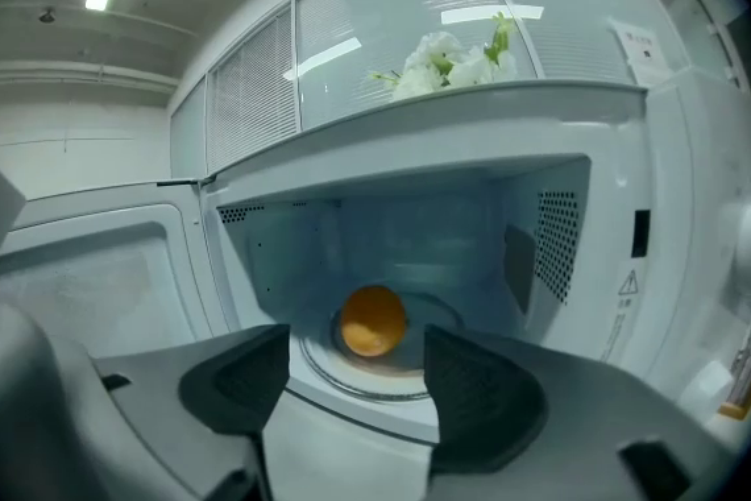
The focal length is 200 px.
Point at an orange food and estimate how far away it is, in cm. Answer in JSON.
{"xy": [373, 322], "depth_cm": 16.9}
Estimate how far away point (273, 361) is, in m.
0.074
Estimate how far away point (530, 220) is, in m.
0.136
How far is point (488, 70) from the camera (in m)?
0.111
